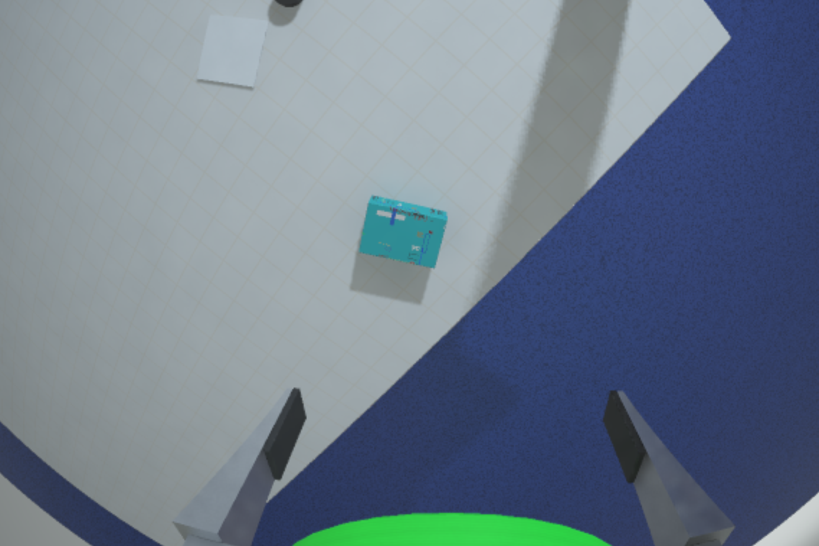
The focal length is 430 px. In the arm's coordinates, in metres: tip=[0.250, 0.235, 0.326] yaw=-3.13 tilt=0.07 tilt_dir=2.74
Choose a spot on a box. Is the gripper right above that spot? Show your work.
Box: at (403, 231)
Spot straight below the gripper: (437, 189)
Offset right in the picture ≈ -0.033 m
Offset up in the picture ≈ -0.035 m
Picture right, in the arm's axes = (cos(yaw), sin(yaw)) = (cos(-3.13), sin(-3.13)) = (-1.000, -0.012)
Picture up, in the arm's axes = (-sin(yaw), cos(yaw)) = (0.012, -1.000)
Move = offset right · picture right + offset up · picture up = -0.033 · (-1.000, -0.012) + (-0.035) · (0.012, -1.000) = (0.033, 0.035) m
Target = tip + move = (0.250, 0.235) + (0.033, 0.035) = (0.283, 0.270) m
Distance to move = √(0.033² + 0.035²) = 0.048 m
Lined up (within 0.02 m)? 0.048 ≥ 0.02, so no
